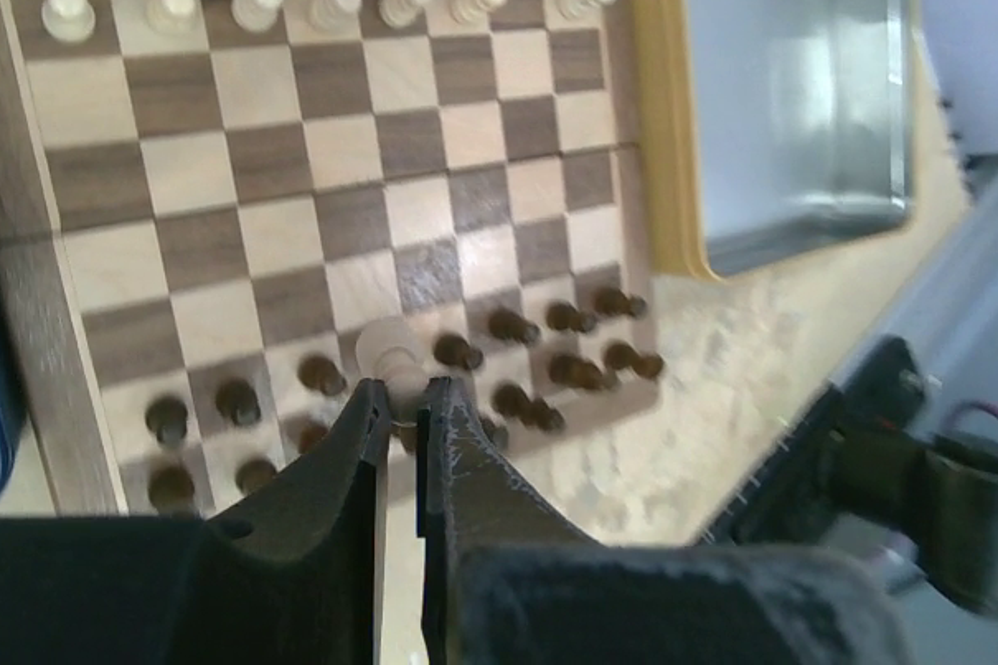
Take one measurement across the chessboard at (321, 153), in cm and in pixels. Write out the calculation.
Real size ≈ 25.1 cm
Edge pixels: (47, 201), (612, 103)
Size in the image = √((612 − 47)² + (201 − 103)²) = 573 px
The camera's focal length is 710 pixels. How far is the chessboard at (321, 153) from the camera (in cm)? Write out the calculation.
Depth = focal length × real size / size in the image = 710 × 25.1 / 573 = 31.1 cm
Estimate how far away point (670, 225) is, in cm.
36.3
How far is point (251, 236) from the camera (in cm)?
27.8
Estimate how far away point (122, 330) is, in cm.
26.1
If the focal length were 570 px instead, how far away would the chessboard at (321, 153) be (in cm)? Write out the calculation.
Depth = focal length × real size / size in the image = 570 × 25.1 / 573 = 25.0 cm
